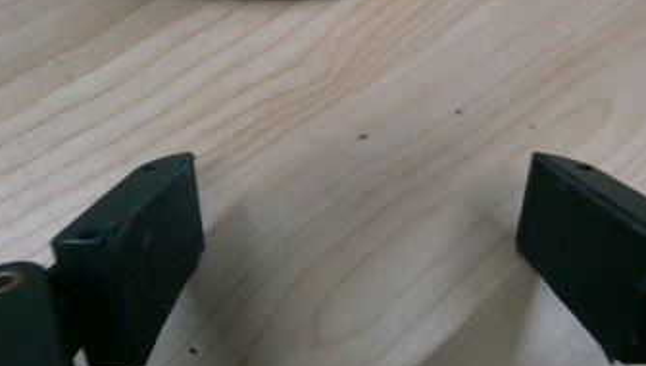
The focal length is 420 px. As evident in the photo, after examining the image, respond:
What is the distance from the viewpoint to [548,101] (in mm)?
121

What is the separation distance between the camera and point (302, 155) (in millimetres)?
114

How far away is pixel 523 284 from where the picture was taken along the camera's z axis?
9.8cm

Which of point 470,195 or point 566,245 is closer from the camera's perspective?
point 566,245

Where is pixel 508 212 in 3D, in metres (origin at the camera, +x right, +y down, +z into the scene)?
(0.048, 0.008, 0.106)

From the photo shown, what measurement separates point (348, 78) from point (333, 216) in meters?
0.044

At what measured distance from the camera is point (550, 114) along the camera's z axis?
0.119 meters

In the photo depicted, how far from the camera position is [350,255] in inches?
4.00

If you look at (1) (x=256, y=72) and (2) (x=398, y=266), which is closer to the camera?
(2) (x=398, y=266)

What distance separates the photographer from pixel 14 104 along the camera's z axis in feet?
0.401

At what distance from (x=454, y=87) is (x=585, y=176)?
0.177 ft

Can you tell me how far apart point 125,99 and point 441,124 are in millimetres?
91

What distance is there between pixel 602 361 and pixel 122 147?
130 mm

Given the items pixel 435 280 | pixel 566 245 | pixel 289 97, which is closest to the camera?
pixel 566 245

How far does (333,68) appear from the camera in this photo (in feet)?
0.415

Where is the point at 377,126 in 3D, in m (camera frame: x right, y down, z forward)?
(0.016, -0.016, 0.118)

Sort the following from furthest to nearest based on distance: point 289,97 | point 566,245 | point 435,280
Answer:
point 289,97 → point 435,280 → point 566,245

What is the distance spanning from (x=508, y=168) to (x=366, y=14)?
67 mm

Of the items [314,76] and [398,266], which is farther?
[314,76]

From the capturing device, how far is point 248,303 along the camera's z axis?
0.097 m

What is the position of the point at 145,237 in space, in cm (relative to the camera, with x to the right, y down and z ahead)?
(-3.0, 0.9, 7.2)

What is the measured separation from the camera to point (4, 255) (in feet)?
0.338
